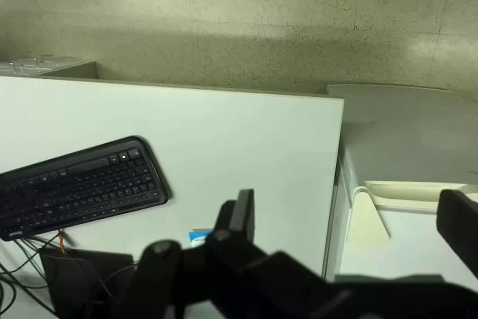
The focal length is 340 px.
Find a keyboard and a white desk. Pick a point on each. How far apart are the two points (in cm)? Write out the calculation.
Keyboard: pixel (77, 187), depth ~ 76.7 cm
White desk: pixel (246, 146), depth ~ 71.3 cm
Gap across the image ~ 40.2 cm
Depth gap = 76.7 - 71.3 = 5.4 cm
Straight-line distance = sqrt(gap across the image**2 + depth gap**2) = sqrt(40.2**2 + 5.4**2) = 40.6 cm
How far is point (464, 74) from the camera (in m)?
1.37
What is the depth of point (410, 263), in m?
0.64
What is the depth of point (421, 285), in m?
0.10
